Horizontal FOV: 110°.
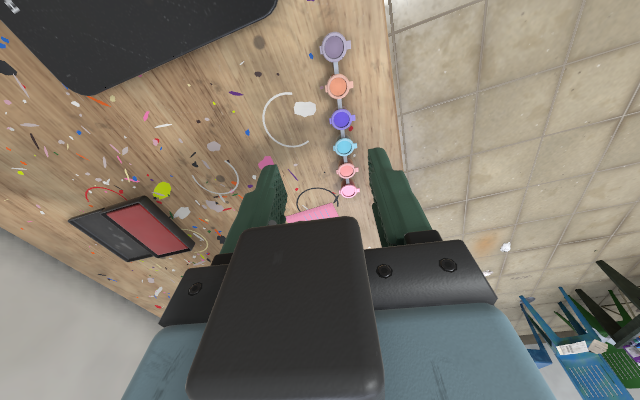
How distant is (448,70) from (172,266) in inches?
42.75

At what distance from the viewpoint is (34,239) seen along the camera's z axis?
0.378 metres

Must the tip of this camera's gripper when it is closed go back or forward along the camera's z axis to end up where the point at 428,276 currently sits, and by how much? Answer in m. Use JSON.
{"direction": "back", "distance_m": 0.094}

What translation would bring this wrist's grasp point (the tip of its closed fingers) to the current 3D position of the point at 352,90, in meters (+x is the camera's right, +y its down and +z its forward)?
(0.029, -0.091, 0.068)

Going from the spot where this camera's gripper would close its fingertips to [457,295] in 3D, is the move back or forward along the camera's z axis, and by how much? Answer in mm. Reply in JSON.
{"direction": "back", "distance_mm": 99}

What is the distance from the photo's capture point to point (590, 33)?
2.596 feet

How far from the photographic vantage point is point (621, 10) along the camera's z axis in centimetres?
75.1

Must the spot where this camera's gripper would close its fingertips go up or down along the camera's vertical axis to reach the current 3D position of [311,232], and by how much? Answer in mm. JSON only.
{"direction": "down", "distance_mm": 26}

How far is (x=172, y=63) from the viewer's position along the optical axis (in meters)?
0.212

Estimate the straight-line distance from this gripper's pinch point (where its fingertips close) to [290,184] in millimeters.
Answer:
148

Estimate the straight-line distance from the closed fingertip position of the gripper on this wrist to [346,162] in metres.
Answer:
0.108

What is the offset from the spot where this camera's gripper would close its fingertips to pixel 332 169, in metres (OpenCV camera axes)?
(0.012, -0.020, 0.126)

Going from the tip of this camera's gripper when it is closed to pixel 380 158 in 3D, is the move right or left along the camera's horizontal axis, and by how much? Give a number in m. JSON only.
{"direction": "right", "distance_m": 0.032}

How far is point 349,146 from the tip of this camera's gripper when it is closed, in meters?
0.100

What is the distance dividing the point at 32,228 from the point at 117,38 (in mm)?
385

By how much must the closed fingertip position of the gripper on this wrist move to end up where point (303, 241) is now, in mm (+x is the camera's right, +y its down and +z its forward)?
(-7, 28, -105)

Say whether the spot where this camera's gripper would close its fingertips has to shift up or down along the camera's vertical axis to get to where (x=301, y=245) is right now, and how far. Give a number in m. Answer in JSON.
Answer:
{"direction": "down", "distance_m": 0.029}

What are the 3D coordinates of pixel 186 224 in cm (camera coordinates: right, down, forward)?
(-20.7, 3.8, 35.0)

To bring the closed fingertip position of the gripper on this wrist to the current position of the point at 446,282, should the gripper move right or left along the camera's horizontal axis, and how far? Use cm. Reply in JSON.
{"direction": "right", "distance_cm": 3.1}

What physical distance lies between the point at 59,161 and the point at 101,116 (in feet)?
0.341
